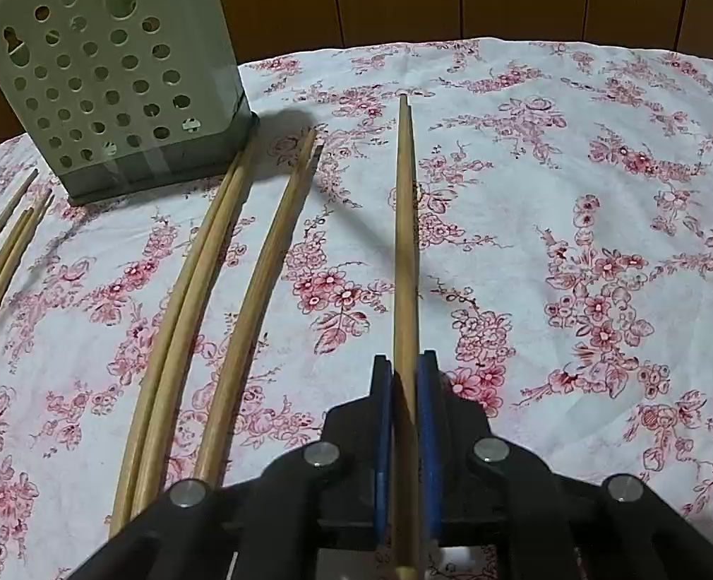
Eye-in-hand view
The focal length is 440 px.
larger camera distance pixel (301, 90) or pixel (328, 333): pixel (301, 90)
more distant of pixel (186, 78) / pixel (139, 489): pixel (186, 78)
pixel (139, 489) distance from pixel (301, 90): 24 cm
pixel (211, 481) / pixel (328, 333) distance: 6 cm
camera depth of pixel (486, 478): 7 cm
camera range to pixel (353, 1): 111 cm
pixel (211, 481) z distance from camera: 12 cm
